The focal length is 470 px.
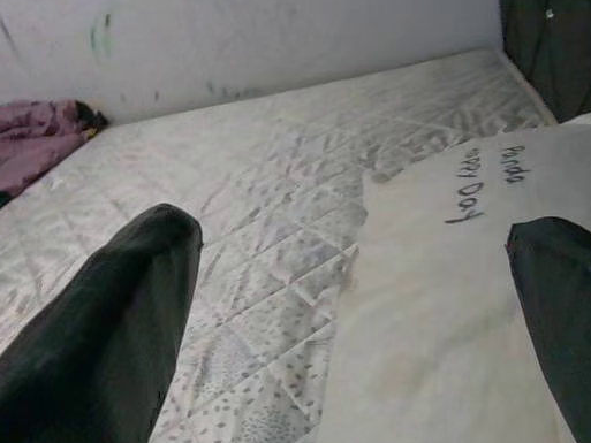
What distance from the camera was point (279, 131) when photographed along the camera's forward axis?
1.14m

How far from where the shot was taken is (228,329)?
0.60 m

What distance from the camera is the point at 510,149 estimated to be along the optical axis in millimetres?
459

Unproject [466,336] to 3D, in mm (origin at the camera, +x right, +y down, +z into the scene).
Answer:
(107, 72, 291)

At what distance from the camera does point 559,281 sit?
8.2 cm

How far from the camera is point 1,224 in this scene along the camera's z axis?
1.14 m

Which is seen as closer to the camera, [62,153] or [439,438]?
[439,438]

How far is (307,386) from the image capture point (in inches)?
19.68

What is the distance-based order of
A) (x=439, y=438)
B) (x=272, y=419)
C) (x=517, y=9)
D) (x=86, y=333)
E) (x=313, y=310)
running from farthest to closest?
(x=517, y=9) > (x=313, y=310) > (x=272, y=419) > (x=439, y=438) > (x=86, y=333)

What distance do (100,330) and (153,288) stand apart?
0.01 meters

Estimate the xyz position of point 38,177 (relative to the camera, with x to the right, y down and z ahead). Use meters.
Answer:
(-0.712, -0.122, 1.349)

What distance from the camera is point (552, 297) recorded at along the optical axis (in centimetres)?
8.5

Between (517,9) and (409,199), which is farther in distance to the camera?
(517,9)

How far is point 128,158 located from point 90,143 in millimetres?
303

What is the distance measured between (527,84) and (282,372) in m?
0.80

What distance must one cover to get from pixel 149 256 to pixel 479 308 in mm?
271

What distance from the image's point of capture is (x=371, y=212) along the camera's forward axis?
21.66 inches
